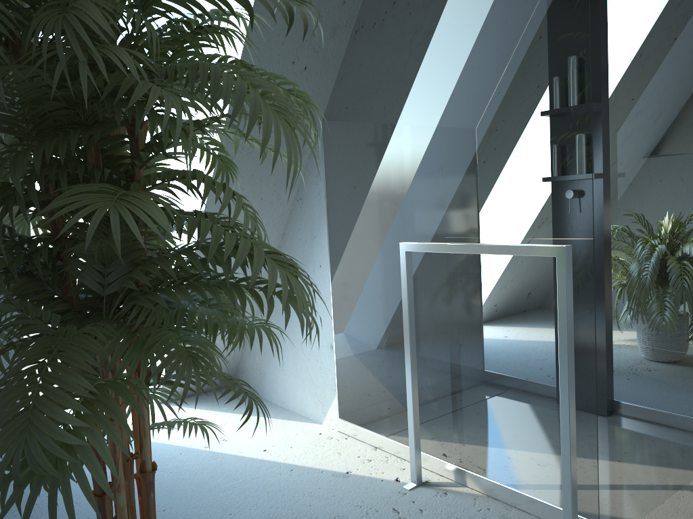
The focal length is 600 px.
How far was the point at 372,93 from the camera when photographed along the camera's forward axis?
2275mm

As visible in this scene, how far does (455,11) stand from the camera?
1927mm

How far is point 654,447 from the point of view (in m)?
2.32

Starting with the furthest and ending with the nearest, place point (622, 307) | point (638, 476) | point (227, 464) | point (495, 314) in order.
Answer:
point (622, 307) → point (227, 464) → point (638, 476) → point (495, 314)

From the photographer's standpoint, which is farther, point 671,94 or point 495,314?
point 671,94

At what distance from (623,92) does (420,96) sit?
1027 mm

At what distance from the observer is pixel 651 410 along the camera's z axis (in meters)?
2.57

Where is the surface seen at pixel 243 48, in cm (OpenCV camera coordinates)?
(-37, -75, 214)

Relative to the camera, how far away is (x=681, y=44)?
7.67ft

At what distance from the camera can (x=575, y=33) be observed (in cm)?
161

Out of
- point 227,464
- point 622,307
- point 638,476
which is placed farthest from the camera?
point 622,307

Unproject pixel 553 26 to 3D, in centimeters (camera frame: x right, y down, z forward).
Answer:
(57, -65, 166)

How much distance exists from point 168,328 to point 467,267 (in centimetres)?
121

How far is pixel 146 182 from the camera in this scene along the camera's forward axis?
1.16m

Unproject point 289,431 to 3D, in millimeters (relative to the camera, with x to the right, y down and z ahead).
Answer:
(-257, 775, 2699)

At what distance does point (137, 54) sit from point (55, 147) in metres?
0.37

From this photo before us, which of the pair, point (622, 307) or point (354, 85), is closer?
point (354, 85)

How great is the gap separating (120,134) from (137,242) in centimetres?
24

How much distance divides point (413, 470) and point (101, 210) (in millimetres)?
1645

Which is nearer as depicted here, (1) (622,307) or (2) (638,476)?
(2) (638,476)

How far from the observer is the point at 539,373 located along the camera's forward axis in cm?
181

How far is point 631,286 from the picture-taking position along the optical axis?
8.49ft

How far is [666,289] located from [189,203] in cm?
205
